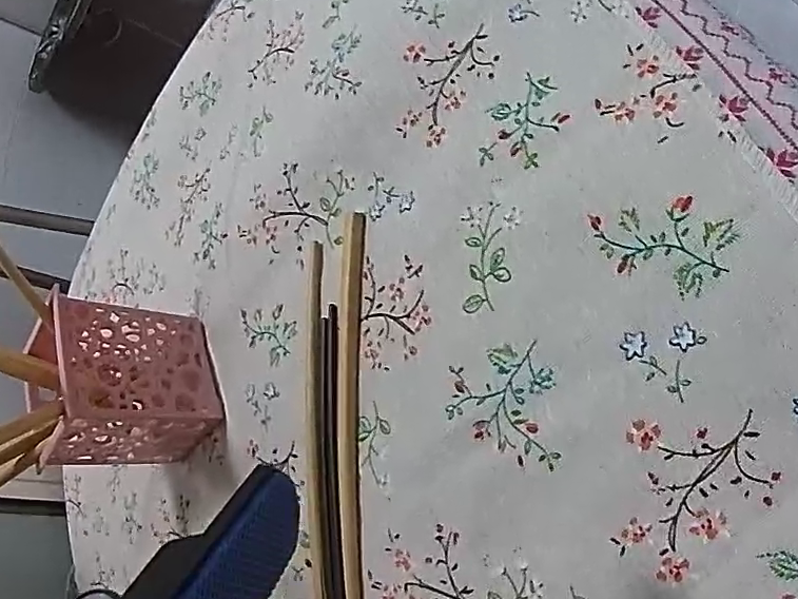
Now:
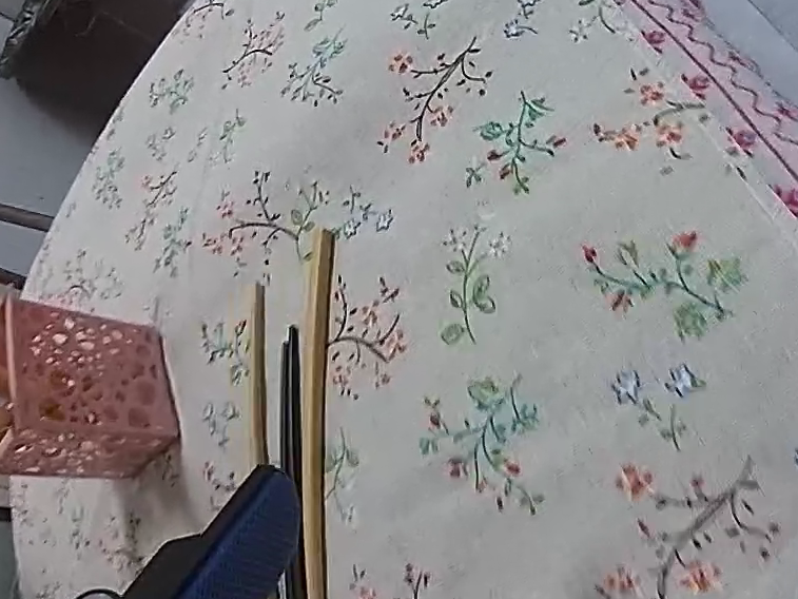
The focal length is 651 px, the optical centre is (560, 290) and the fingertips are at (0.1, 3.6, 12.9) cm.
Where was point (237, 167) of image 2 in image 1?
[267, 160]
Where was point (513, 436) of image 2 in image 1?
[531, 397]
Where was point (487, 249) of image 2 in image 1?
[501, 223]
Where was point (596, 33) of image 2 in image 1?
[594, 12]
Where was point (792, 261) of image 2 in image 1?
[782, 218]
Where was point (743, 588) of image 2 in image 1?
[749, 535]
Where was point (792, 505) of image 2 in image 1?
[791, 452]
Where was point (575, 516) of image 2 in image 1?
[589, 470]
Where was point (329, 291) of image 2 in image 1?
[360, 271]
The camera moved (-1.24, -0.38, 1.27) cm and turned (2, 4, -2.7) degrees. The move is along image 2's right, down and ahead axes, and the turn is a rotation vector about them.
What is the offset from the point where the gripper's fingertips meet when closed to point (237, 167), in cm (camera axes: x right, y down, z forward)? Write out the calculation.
Same point in image 1: (267, 160)
Lens distortion: too large to triangulate
Depth ≈ 30.6 cm
Right of the camera ≈ -16.9 cm
Down from the camera ≈ -6.4 cm
From the fingertips = (right, down, depth) - fingertips = (-16.9, -6.4, 30.6) - (0.1, 3.6, 12.9) = (-17.0, -10.0, 17.7) cm
Between the fingers? no
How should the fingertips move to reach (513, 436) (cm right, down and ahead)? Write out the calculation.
Same point in image 1: (531, 397)
Lens distortion: small
Without the rotation = (531, 397) rotated by (-2, -4, 2.7) degrees = (479, 419)
Shift in x = 479 - 513 = -34 px
Pixels from centre = 479 - 560 = -81 px
Depth = (focal length · move right - pixels from centre · move ahead) / shift = (651 · (-1.24) - (-81) · 1.27) / (-34) = (-807.24 - (-102.87)) / (-34) = -704.37 / (-34) = 20.7 cm
Right of the camera = (x - centre x) · depth / focal length = (513 - 560) · 20.7 / 651 = -1.5 cm
Down from the camera = (y - centre y) · depth / focal length = (436 - 290) · 20.7 / 651 = 4.6 cm
From the fingertips = (right, down, depth) - fingertips = (-1.5, 4.6, 20.7) - (0.1, 3.6, 12.9) = (-1.6, 1.0, 7.8) cm
Between the fingers? no
